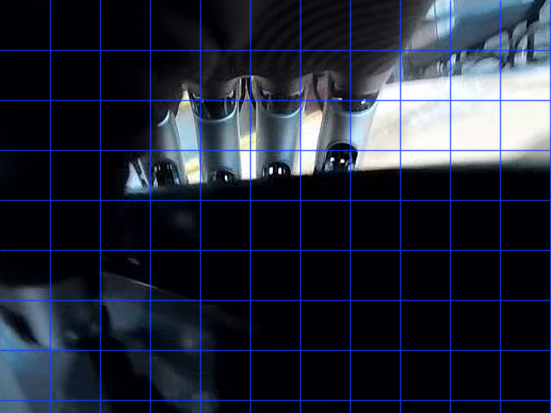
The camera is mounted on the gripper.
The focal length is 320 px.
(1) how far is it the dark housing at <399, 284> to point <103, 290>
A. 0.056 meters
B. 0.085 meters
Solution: B
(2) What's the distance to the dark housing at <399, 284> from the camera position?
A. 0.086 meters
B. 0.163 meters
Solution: A
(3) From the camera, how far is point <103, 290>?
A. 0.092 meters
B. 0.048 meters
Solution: A
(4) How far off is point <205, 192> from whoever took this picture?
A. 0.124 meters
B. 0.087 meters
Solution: B
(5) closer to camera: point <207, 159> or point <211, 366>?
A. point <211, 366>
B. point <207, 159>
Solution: A
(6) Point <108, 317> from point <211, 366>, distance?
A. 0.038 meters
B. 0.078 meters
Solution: A
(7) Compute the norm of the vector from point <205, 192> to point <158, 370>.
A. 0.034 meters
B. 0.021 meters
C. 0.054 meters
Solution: C
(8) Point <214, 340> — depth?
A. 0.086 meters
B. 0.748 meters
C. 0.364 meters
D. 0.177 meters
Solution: A
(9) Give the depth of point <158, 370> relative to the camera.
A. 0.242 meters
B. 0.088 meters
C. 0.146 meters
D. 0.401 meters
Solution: B
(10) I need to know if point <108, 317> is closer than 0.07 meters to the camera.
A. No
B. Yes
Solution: A
